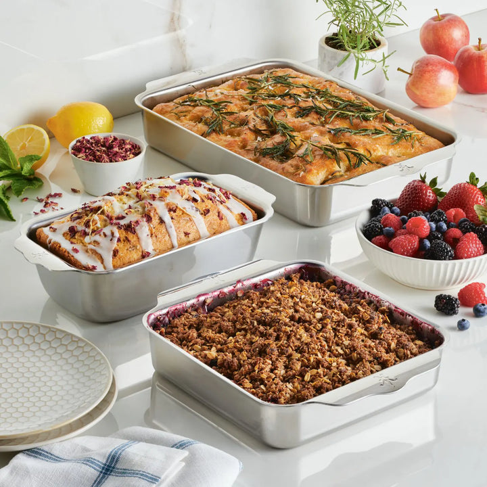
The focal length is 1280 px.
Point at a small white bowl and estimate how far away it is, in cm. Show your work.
Position in the image: (107, 170)
Edge pixels: (79, 177), (143, 156)
Size in the image = √((143 - 79)² + (177 - 156)²) = 67 px
Real size ≈ 7.9 cm
Depth = focal length × real size / size in the image = 1280 × 7.9 / 67 = 150.9 cm
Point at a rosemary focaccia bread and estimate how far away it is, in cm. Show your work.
Position in the image: (297, 125)
Edge pixels: (157, 105), (442, 145)
Size in the image = √((442 - 157)² + (145 - 105)²) = 288 px
Real size ≈ 34.8 cm
Depth = focal length × real size / size in the image = 1280 × 34.8 / 288 = 154.7 cm
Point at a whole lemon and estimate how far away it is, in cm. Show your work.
Position in the image: (80, 121)
Edge pixels: (48, 128), (111, 113)
Size in the image = √((111 - 48)² + (128 - 113)²) = 65 px
Real size ≈ 8.0 cm
Depth = focal length × real size / size in the image = 1280 × 8.0 / 65 = 157.5 cm
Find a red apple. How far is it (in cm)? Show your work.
Position in the image: (431, 81)
Edge pixels: (408, 96), (454, 66)
Size in the image = √((454 - 408)² + (96 - 66)²) = 55 px
Real size ≈ 7.5 cm
Depth = focal length × real size / size in the image = 1280 × 7.5 / 55 = 174.5 cm
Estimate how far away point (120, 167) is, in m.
1.480
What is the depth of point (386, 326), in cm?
121.5
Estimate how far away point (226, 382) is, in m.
1.139
